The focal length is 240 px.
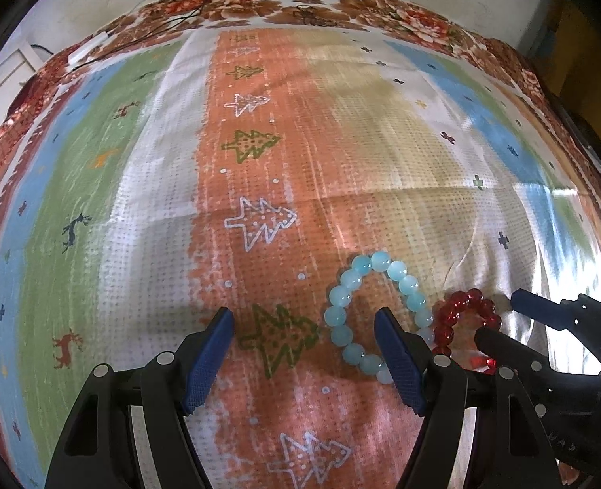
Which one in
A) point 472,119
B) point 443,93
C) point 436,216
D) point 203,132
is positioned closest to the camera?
point 436,216

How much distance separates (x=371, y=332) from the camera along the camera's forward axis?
118mm

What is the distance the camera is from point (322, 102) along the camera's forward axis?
7.85 inches

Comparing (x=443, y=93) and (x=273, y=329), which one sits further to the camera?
(x=443, y=93)

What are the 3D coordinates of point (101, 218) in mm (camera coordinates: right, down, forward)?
(-140, -19, 128)

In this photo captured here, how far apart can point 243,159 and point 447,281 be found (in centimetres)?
15.9

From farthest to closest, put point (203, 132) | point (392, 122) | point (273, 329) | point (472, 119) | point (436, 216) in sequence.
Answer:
point (472, 119)
point (392, 122)
point (203, 132)
point (436, 216)
point (273, 329)

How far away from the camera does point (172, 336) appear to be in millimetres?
105

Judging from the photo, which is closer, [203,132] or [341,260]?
[341,260]

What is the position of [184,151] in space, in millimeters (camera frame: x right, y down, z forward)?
(-88, -71, 161)

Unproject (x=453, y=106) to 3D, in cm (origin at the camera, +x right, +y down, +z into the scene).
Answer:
(20.1, -18.5, 23.7)

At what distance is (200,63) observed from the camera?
230mm

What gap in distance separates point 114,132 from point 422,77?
1.331ft

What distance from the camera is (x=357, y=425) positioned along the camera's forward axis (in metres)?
0.095

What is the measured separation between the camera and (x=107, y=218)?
0.129 metres

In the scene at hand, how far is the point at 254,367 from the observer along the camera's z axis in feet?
0.344

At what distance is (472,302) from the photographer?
12.4 centimetres

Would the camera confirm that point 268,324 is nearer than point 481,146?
Yes

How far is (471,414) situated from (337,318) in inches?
4.42

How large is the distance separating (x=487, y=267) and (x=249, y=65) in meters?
0.316

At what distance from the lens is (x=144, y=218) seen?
0.435 feet

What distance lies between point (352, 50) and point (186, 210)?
13.50 inches

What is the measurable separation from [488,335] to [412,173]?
126 mm
